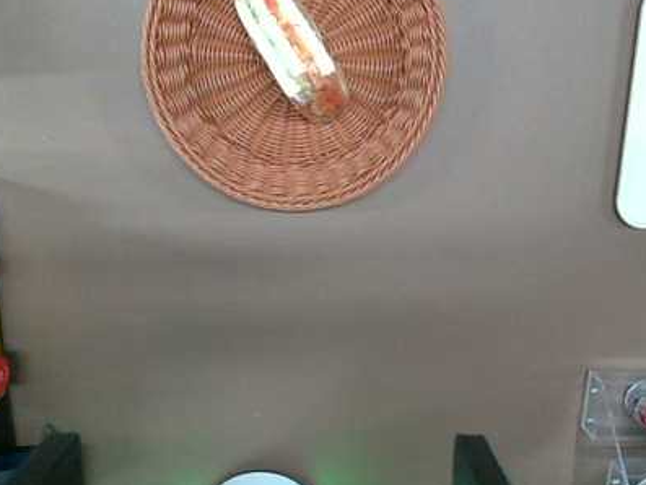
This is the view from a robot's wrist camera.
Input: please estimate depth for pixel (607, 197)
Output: 709 millimeters.
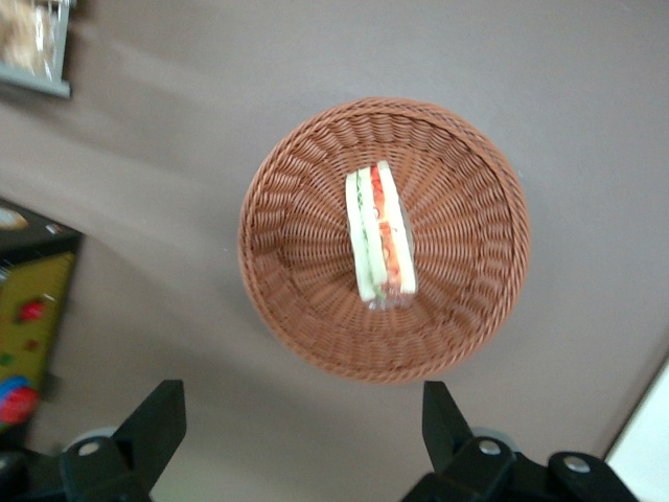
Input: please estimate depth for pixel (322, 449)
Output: 525 millimeters.
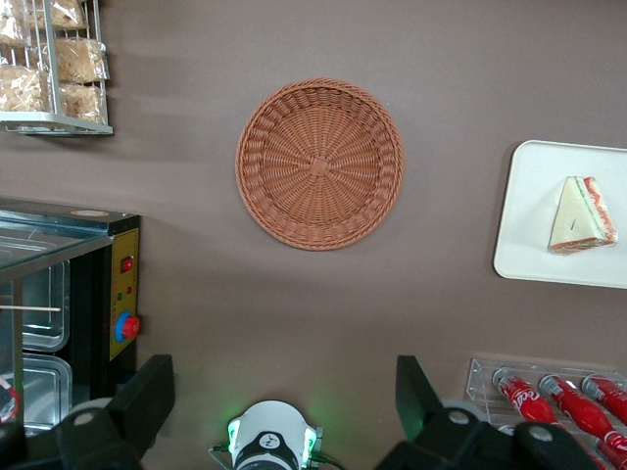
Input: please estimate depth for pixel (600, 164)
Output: 710 millimeters.
